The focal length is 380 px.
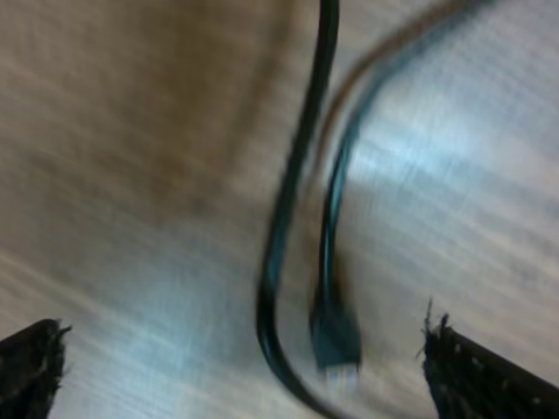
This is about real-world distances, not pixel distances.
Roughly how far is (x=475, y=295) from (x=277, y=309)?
0.229 feet

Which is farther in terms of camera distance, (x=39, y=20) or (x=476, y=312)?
(x=476, y=312)

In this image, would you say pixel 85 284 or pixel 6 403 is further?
pixel 85 284

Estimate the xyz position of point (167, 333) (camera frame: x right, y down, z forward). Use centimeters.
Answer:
(-4.3, 4.7, 14.0)

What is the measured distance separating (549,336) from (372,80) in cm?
11.1

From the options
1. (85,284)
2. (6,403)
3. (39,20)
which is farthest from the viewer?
(85,284)

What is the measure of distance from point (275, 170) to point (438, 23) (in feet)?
0.21

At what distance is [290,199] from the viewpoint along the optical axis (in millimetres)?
128

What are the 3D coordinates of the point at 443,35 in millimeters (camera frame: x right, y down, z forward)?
(49, -52, 118)

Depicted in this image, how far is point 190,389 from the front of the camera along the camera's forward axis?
0.478 feet

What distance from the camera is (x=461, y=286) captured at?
0.14 meters

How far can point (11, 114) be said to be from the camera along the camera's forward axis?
0.12 meters

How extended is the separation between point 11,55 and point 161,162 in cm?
6.0

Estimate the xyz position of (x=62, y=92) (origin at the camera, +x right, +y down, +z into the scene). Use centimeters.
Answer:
(-7.2, -3.9, 11.9)

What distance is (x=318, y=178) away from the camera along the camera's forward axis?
12.7cm

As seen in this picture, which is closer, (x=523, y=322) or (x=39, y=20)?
(x=39, y=20)

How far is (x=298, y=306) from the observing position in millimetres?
138

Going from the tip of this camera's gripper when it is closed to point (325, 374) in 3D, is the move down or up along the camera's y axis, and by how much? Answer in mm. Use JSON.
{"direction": "down", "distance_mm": 29}

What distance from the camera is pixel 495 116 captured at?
123mm

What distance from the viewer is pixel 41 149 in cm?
12.3

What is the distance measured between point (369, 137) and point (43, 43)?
0.11 m

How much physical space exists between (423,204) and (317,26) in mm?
66

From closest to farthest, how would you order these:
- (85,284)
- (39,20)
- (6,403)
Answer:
(6,403) < (39,20) < (85,284)

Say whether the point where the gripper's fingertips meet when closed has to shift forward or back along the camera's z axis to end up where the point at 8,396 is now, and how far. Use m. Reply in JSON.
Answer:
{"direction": "back", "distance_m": 0.024}

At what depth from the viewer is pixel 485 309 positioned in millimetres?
139

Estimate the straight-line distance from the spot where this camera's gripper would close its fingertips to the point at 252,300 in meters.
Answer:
0.04

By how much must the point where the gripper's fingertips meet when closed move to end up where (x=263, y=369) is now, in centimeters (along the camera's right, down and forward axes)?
(0.3, 2.7, 4.9)
